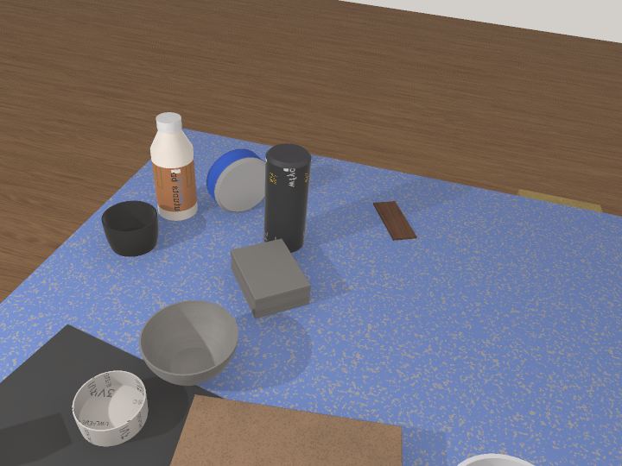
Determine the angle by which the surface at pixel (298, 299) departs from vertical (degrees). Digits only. 0
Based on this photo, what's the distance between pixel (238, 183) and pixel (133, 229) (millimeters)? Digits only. 149
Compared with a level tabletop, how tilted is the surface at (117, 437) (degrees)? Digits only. 88
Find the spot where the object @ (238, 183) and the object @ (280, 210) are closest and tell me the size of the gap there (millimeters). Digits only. 54
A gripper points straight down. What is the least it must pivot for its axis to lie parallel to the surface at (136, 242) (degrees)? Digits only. 4
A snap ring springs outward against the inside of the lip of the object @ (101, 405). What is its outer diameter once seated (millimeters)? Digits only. 58
